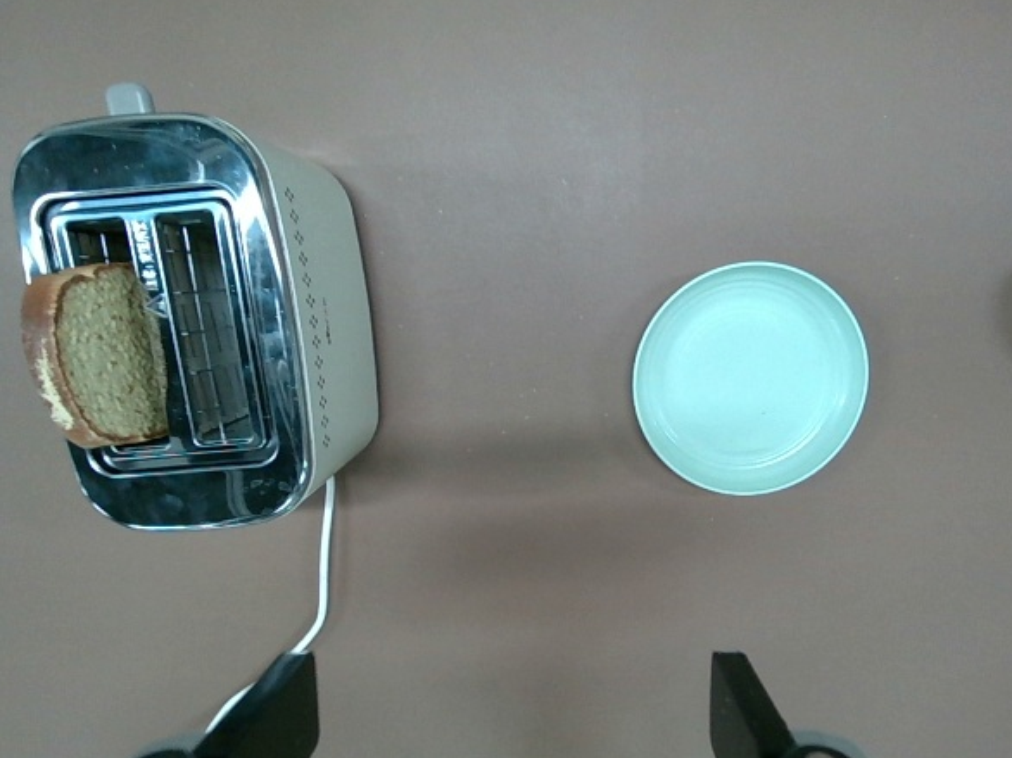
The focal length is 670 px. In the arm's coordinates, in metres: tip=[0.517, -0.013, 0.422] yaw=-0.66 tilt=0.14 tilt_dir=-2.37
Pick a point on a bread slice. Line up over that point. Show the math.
Bread slice: at (94, 353)
Spot straight below the gripper: (555, 374)
Gap right in the picture ~ -0.255 m
Gap up in the picture ~ 0.053 m
Picture right, in the arm's axes = (cos(yaw), sin(yaw)) = (cos(-0.66), sin(-0.66)) = (0.790, -0.613)
Picture up, in the arm's axes = (-sin(yaw), cos(yaw)) = (0.613, 0.790)
Move = gap right * picture right + gap up * picture up = -0.255 * (0.790, -0.613) + 0.053 * (0.613, 0.790) = (-0.169, 0.198) m
New position = tip + move = (0.517, -0.013) + (-0.169, 0.198) = (0.348, 0.185) m
Length of the move = sqrt((-0.169)**2 + 0.198**2) = 0.260 m
Lined up already (within 0.02 m)? 0.260 >= 0.02, so no
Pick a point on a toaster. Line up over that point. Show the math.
Toaster: at (235, 232)
Spot straight below the gripper: (555, 374)
Gap right in the picture ~ -0.179 m
Gap up in the picture ~ 0.118 m
Picture right, in the arm's axes = (cos(yaw), sin(yaw)) = (cos(-0.66), sin(-0.66)) = (0.790, -0.613)
Picture up, in the arm's axes = (-sin(yaw), cos(yaw)) = (0.613, 0.790)
Move = gap right * picture right + gap up * picture up = -0.179 * (0.790, -0.613) + 0.118 * (0.613, 0.790) = (-0.069, 0.203) m
New position = tip + move = (0.517, -0.013) + (-0.069, 0.203) = (0.448, 0.190) m
Length of the move = sqrt((-0.069)**2 + 0.203**2) = 0.214 m
Lined up already (within 0.02 m)? 0.214 >= 0.02, so no
